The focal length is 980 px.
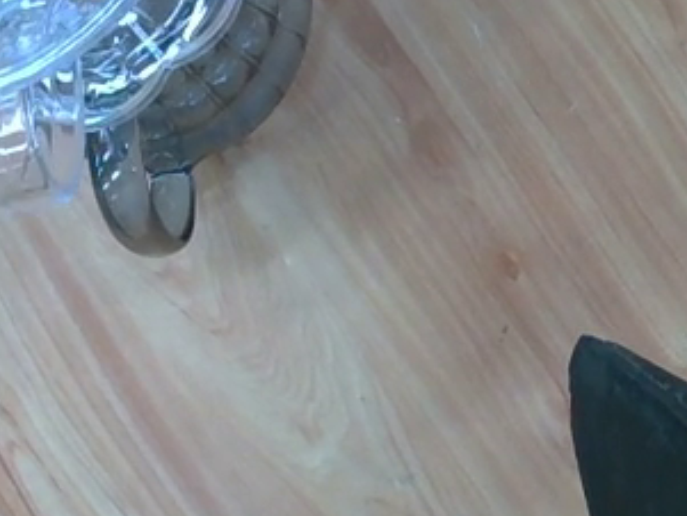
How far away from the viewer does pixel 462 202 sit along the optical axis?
13.43 inches

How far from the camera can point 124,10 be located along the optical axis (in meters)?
0.174

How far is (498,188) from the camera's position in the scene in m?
0.340

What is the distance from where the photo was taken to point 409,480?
1.131ft

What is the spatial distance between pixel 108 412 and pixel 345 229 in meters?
0.108

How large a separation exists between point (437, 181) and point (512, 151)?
0.090 feet

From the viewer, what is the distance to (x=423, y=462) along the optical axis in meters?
0.344

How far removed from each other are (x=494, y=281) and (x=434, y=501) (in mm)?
79

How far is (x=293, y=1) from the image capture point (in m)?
0.315

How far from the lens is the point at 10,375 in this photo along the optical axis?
0.353 m

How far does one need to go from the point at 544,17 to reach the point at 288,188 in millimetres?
105

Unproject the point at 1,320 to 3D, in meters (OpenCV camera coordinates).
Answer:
(-0.126, 0.023, 0.353)

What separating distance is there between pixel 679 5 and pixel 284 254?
0.518ft

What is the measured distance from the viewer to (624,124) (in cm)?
33.7

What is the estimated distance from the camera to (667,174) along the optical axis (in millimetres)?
336

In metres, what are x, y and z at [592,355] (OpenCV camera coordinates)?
(0.035, 0.014, 0.141)

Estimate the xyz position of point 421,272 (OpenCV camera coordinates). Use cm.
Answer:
(2.6, 0.5, 34.3)

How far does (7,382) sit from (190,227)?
3.95 inches
